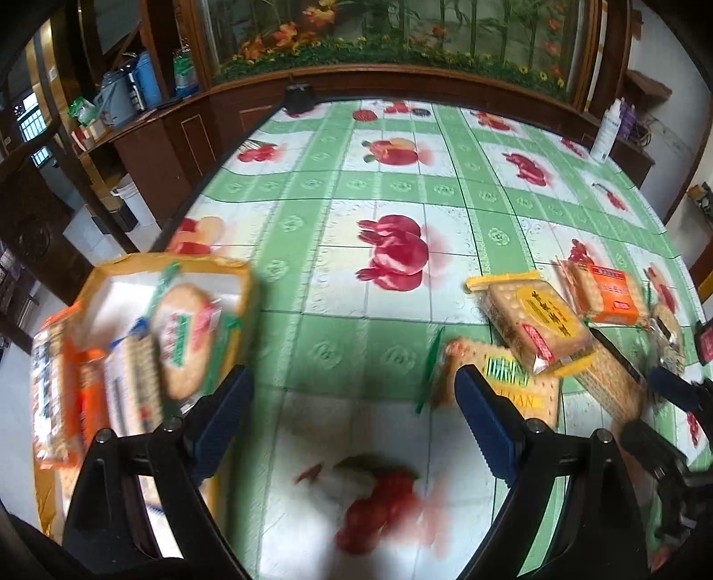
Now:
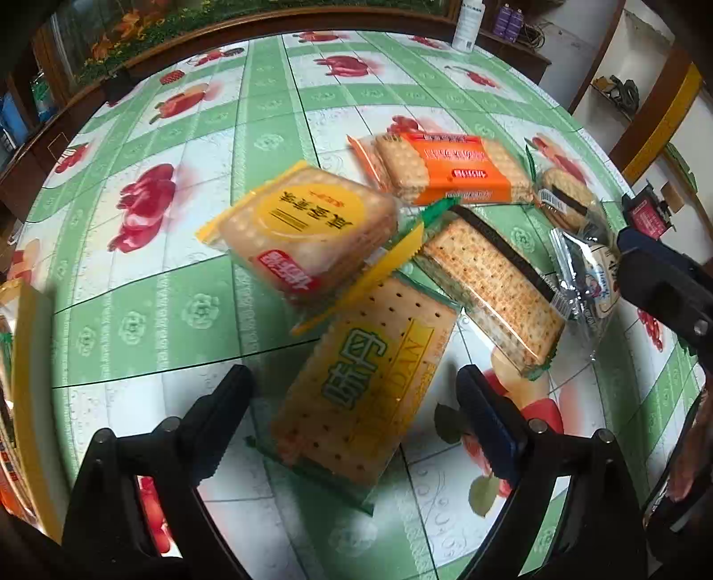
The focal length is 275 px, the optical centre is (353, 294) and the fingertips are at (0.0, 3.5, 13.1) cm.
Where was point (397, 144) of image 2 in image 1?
[586, 274]
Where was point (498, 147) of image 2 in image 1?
[632, 281]
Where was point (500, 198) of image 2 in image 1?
[630, 322]
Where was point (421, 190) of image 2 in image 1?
[597, 313]
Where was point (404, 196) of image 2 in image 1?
[588, 315]
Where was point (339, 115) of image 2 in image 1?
[540, 229]
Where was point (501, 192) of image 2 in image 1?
[632, 319]
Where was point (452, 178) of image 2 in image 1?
[613, 308]
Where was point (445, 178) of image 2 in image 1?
[610, 307]
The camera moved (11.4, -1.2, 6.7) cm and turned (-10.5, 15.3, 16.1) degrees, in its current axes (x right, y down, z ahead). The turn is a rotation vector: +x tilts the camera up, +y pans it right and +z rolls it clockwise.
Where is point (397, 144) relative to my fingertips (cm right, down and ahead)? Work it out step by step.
Same point in image 1: (586, 274)
Lens distortion: too large to triangulate
Depth by eye ≈ 15.4 cm
Right of the camera ≈ 2.8 cm
Down from the camera ≈ -9.5 cm
From the fingertips = (right, down, depth) - fingertips = (2.8, -9.5, 15.4) - (0.0, 3.5, 13.1) = (2.8, -13.0, 2.3) cm
Would the fingertips close on that exact spot? no
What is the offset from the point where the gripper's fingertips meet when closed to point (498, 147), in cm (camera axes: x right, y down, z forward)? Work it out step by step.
Same point in image 1: (632, 281)
Lens distortion: too large to triangulate
Depth by eye ≈ 16.3 cm
Right of the camera ≈ 10.9 cm
Down from the camera ≈ -11.0 cm
From the fingertips = (right, down, depth) - fingertips = (10.9, -11.0, 16.3) - (0.0, 3.5, 13.1) = (10.9, -14.5, 3.2) cm
Would the fingertips close on that exact spot? no
